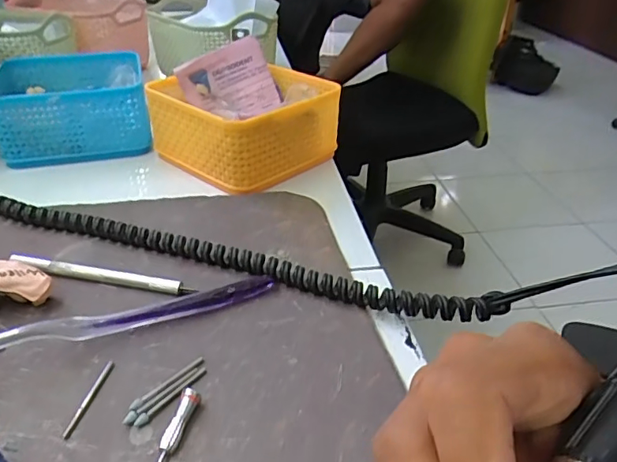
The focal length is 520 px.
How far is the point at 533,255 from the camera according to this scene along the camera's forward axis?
185.5cm

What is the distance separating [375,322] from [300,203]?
139mm

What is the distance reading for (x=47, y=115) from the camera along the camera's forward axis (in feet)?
1.422

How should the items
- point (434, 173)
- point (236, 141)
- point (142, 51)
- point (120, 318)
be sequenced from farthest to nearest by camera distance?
point (434, 173) > point (142, 51) > point (236, 141) > point (120, 318)

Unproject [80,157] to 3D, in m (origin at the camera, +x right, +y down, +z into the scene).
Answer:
(-0.203, -0.065, 0.459)

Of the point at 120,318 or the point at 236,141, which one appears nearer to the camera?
the point at 120,318

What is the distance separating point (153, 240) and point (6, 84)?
0.978 ft

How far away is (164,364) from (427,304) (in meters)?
0.144

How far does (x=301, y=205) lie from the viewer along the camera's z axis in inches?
15.78

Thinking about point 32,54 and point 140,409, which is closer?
point 140,409

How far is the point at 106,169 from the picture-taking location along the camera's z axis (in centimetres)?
47.5

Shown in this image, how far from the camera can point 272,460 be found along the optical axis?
219 millimetres

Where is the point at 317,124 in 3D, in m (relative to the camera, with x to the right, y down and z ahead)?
(0.008, -0.092, 0.446)

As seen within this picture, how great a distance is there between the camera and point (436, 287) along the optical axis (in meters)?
1.711

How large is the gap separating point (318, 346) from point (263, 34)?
17.28 inches

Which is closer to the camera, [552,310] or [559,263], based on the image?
[552,310]

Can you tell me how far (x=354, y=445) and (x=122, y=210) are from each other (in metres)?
0.253

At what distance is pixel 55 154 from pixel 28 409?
0.277 meters

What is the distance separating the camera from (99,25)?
61.7 cm

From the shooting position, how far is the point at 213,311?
0.971 feet

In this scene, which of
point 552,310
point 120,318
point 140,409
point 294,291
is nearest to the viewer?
point 140,409

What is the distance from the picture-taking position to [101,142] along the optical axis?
459 mm

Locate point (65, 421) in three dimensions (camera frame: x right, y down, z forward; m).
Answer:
(-0.110, 0.086, 0.233)
